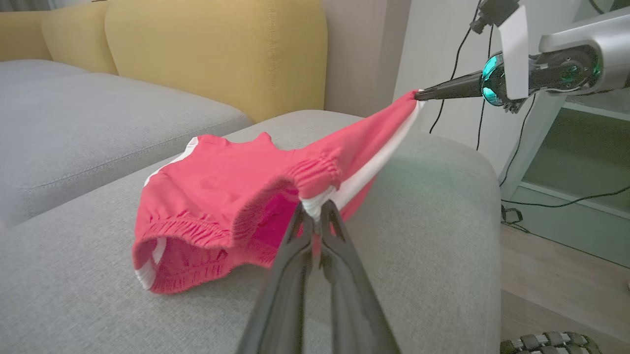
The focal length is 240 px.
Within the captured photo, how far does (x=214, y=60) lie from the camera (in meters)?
0.766

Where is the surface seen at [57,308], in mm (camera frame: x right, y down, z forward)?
(-194, 91, 169)

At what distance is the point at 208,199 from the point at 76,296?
0.125m

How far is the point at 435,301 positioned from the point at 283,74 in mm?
691

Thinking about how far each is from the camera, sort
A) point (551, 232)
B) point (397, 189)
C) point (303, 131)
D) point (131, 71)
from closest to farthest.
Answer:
point (397, 189)
point (303, 131)
point (551, 232)
point (131, 71)

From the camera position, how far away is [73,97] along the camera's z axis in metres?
0.702

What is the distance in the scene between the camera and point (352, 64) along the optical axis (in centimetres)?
83.9

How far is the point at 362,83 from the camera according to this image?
2.802 ft

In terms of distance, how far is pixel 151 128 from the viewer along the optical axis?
54.5 centimetres

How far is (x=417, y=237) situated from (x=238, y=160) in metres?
0.250

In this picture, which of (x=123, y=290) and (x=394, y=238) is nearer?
(x=123, y=290)

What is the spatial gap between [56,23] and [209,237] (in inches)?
88.74

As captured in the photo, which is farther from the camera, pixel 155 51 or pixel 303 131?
pixel 155 51

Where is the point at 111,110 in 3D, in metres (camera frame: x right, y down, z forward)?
(-0.517, -0.198, 0.592)

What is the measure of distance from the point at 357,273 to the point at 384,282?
0.163 meters

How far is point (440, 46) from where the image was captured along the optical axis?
2.882ft

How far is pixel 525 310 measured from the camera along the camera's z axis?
56.3 cm

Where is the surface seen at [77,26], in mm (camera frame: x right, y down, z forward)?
(-1291, -879, 1213)

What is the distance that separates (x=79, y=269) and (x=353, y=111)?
0.879 metres

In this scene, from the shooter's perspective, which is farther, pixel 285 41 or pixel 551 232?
pixel 551 232

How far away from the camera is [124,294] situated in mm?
181

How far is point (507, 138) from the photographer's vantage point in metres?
0.866

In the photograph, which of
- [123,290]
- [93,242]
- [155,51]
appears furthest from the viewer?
[155,51]
